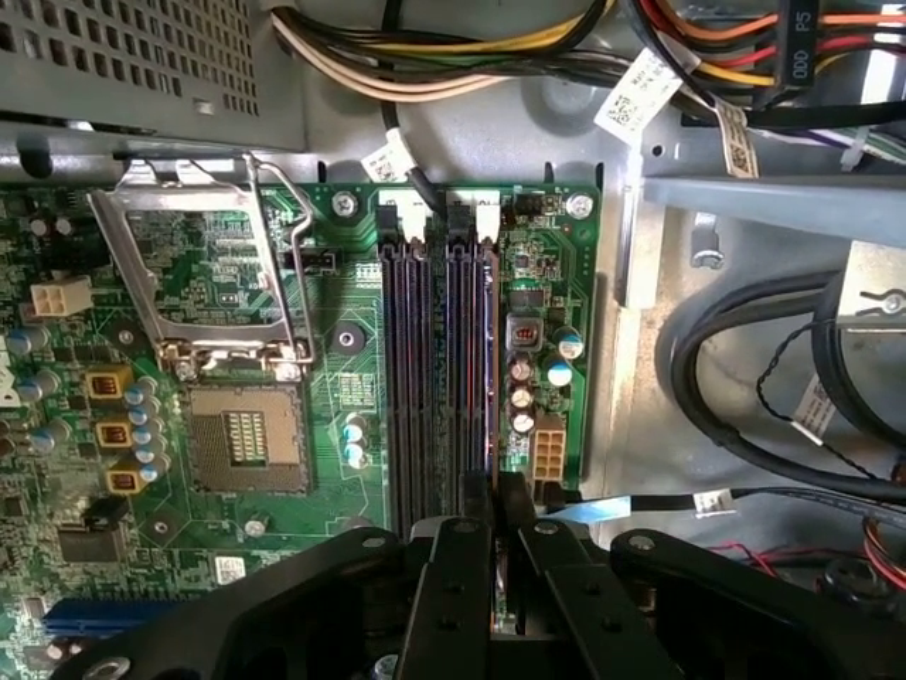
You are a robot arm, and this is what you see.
> Should I advise someone starting from the slot clips at (479, 217) to search to the right in the image for the bare CPU socket at (249, 432)?
(A) no
(B) yes
(A)
> If the ram at (491, 370) and the bare CPU socket at (249, 432) were both pushed rightward across the camera's view, which of the bare CPU socket at (249, 432) or the ram at (491, 370) would be in the lead?
(A) the bare CPU socket
(B) the ram
(B)
